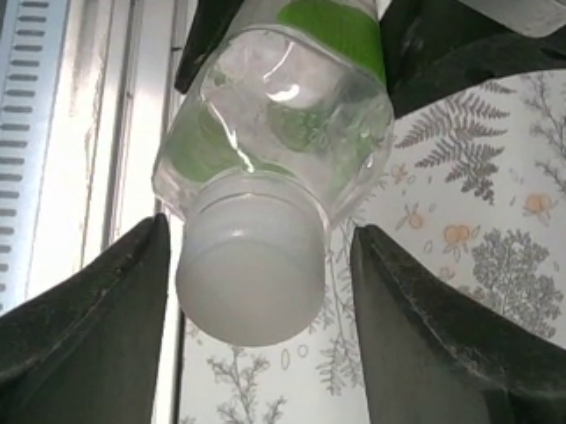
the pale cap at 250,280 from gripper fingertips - 1.2 centimetres
